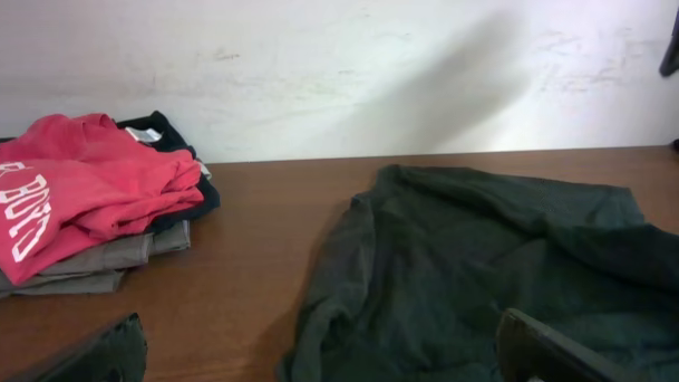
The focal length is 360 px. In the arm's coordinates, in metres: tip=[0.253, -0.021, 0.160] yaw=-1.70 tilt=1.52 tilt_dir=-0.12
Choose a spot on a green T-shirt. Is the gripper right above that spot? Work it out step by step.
Green T-shirt: at (490, 257)
Where the gripper would land: below the image
Error right in the image ≈ 0.188 m
Error up in the image ≈ 0.255 m
Image right, in the arm's axes = (cos(yaw), sin(yaw)) = (cos(-1.70), sin(-1.70)) = (-0.129, -0.992)
Image up, in the arm's axes = (-sin(yaw), cos(yaw)) = (0.992, -0.129)
Move = error right × image right + error up × image up = 0.188 × (-0.129, -0.992) + 0.255 × (0.992, -0.129) = (0.229, -0.219) m
New position = tip + move = (0.253, -0.021) + (0.229, -0.219) = (0.482, -0.240) m
Length of the move = √(0.229² + (-0.219)²) = 0.317 m
Lined up (within 0.02 m)? 0.317 ≥ 0.02, so no
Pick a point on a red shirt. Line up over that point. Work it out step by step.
Red shirt: at (66, 191)
Where the gripper would land: below the image
Error right in the image ≈ -0.245 m
Error up in the image ≈ 0.235 m
Image right, in the arm's axes = (cos(yaw), sin(yaw)) = (cos(-1.70), sin(-1.70)) = (-0.129, -0.992)
Image up, in the arm's axes = (-sin(yaw), cos(yaw)) = (0.992, -0.129)
Move = error right × image right + error up × image up = -0.245 × (-0.129, -0.992) + 0.235 × (0.992, -0.129) = (0.265, 0.213) m
New position = tip + move = (0.253, -0.021) + (0.265, 0.213) = (0.518, 0.192) m
Length of the move = √(0.265² + 0.213²) = 0.340 m
Lined up already (within 0.02 m)? 0.340 ≥ 0.02, so no
